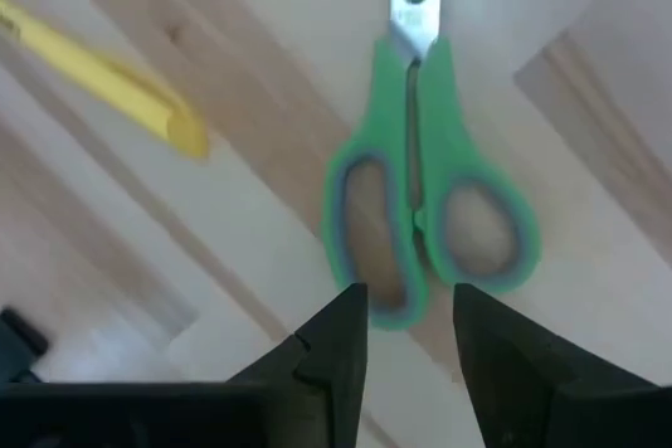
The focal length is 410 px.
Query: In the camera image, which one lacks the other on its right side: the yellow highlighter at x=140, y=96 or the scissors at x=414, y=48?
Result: The scissors
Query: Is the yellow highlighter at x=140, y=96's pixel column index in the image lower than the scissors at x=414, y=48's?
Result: Yes
